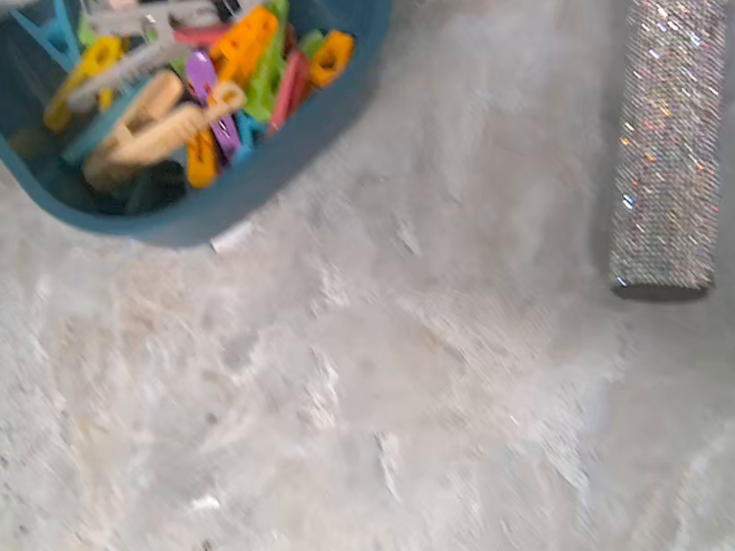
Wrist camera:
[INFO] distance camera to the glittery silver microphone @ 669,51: 26.2 centimeters.
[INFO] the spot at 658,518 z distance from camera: 25.7 centimeters.
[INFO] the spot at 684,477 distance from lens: 26.0 centimeters.
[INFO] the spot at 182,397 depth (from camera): 26.9 centimeters.
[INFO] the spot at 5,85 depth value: 28.4 centimeters.
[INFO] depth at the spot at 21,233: 28.5 centimeters.
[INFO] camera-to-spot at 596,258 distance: 28.0 centimeters.
